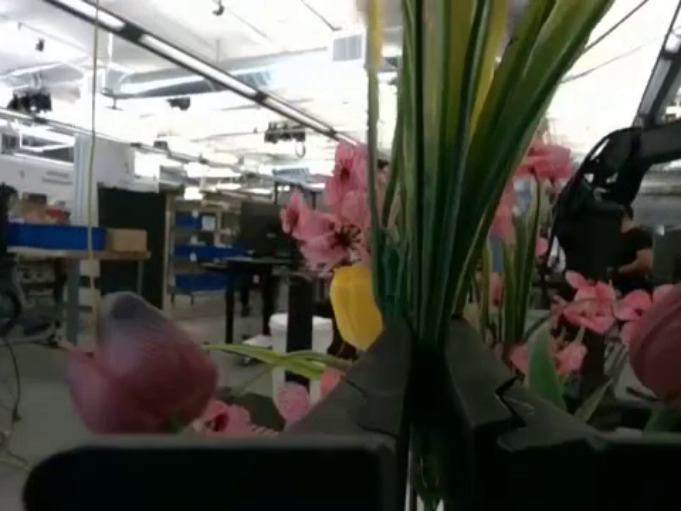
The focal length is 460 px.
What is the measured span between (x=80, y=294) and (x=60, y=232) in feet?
3.528

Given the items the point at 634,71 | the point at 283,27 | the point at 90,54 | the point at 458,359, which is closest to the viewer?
the point at 458,359

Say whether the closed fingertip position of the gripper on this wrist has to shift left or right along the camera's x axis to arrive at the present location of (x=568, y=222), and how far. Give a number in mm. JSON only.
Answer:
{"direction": "right", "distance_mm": 261}

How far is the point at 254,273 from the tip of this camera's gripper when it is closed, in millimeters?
4418

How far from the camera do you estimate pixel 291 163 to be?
5.720 metres

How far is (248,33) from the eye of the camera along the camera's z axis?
14.614 ft

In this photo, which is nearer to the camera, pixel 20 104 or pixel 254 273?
pixel 254 273

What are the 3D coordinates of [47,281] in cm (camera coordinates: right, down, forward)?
(-284.0, 25.8, 464.1)

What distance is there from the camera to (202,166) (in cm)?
564.9

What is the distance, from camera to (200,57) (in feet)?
14.600

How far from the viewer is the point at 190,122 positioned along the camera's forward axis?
5.701m

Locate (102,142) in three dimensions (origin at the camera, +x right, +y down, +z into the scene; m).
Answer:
(-2.634, -1.253, 5.296)

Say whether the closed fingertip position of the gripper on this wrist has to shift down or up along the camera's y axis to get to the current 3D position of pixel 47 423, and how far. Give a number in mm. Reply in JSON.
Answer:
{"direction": "down", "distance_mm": 1051}

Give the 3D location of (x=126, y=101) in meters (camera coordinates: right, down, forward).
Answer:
(-2.429, -1.757, 5.422)

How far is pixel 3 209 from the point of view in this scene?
2983 millimetres

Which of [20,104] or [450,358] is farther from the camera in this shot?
[20,104]

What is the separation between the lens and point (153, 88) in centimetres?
524.5

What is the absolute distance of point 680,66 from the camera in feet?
10.601

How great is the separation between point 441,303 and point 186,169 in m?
5.878

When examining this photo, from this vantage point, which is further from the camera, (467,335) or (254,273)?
(254,273)

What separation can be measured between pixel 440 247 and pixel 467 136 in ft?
0.076

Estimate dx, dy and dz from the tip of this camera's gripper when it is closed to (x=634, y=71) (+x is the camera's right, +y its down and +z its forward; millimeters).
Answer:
(2319, -1480, 3369)

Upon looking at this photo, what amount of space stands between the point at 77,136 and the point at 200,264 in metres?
1.981

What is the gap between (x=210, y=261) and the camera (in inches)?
204.94

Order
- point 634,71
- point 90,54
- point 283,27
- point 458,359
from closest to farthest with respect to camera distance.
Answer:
point 458,359 < point 634,71 < point 283,27 < point 90,54

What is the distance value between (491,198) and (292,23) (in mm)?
4784
